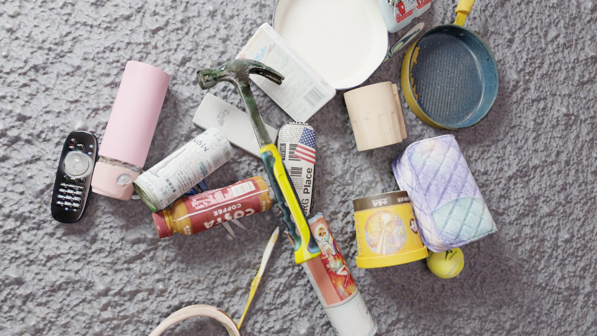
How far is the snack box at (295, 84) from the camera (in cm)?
69.6
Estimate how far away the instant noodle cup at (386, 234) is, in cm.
72.2
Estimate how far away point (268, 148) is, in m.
0.64
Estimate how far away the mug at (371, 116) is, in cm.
75.2
